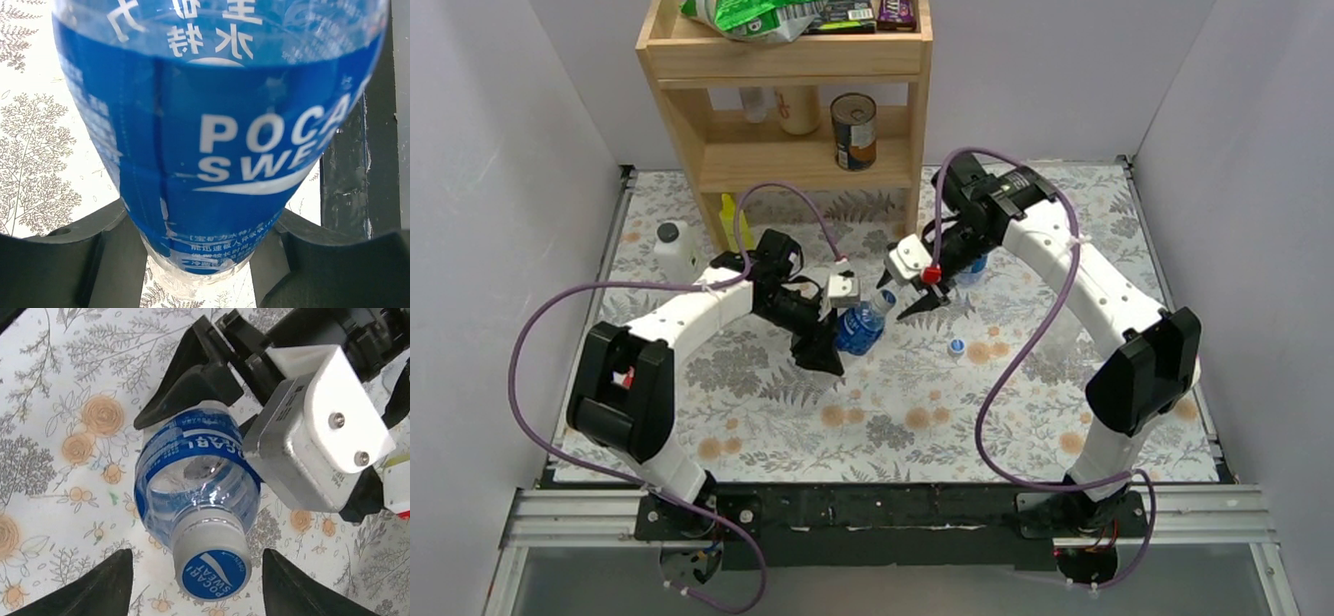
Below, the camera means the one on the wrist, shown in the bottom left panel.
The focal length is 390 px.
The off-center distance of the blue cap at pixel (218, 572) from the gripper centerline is 0.3 inches right.
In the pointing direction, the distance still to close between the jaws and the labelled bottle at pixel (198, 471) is 1.6 inches.
